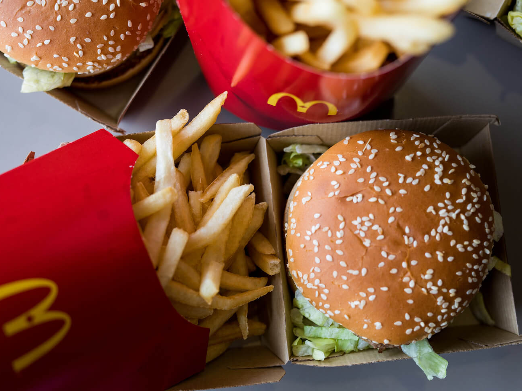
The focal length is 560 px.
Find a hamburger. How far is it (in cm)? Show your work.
Pixel: (389, 241)
Endpoints: (376, 348), (401, 132)
Size in the image = sqrt((401 - 376)^2 + (348 - 132)^2) = 217 px
Physical size ≈ 10.2 cm
Depth = focal length * physical size / size in the image = 560 * 10.2 / 217 = 26.3 cm
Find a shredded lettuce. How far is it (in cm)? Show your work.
Pixel: (44, 79)
Endpoints: (23, 80), (74, 76)
Size in the image = sqrt((74 - 23)^2 + (80 - 76)^2) = 51 px
Physical size ≈ 3.0 cm
Depth = focal length * physical size / size in the image = 560 * 3.0 / 51 = 32.9 cm
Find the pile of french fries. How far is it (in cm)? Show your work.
Pixel: (203, 226)
Endpoints: (172, 118), (234, 339)
Size in the image = sqrt((234 - 172)^2 + (339 - 118)^2) = 230 px
Physical size ≈ 11.0 cm
Depth = focal length * physical size / size in the image = 560 * 11.0 / 230 = 26.8 cm
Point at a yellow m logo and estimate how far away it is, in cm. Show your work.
Pixel: (30, 316)
Endpoints: (15, 281), (44, 354)
Size in the image = sqrt((44 - 15)^2 + (354 - 281)^2) = 79 px
Physical size ≈ 3.1 cm
Depth = focal length * physical size / size in the image = 560 * 3.1 / 79 = 22.0 cm
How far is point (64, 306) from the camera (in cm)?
22.3
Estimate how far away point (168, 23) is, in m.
0.339
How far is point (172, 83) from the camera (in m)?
0.354
